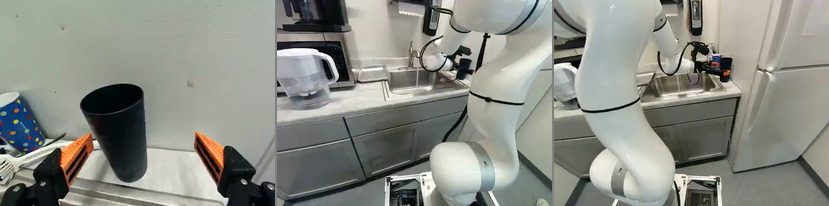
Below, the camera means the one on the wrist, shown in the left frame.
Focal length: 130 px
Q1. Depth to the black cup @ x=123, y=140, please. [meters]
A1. Around 0.172 meters.

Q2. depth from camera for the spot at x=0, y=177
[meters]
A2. It's roughly 0.255 meters from the lens.

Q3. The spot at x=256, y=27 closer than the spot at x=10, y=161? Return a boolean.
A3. true

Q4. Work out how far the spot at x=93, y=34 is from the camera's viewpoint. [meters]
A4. It's roughly 0.205 meters from the lens.

